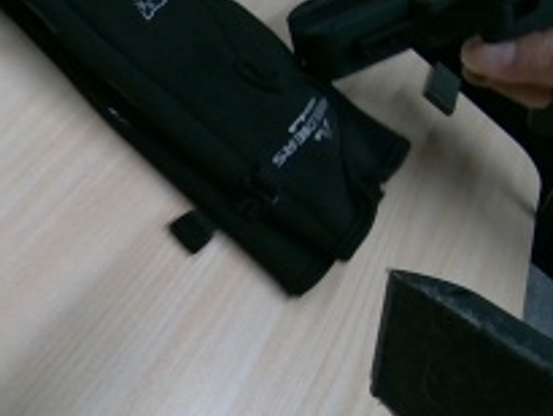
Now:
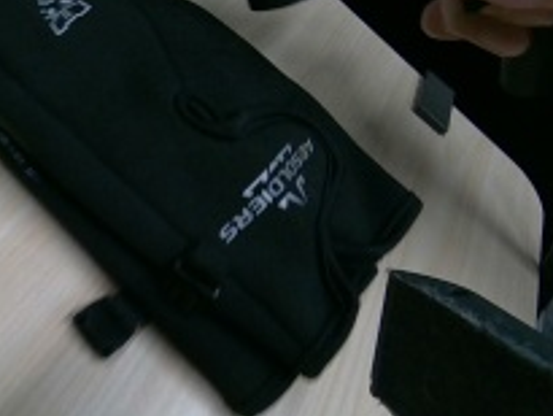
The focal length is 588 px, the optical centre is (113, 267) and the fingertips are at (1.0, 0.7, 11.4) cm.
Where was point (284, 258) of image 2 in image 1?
[321, 175]
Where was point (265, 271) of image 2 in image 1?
[308, 185]
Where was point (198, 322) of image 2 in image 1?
[258, 226]
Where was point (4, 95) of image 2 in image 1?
[111, 63]
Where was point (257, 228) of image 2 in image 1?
[300, 154]
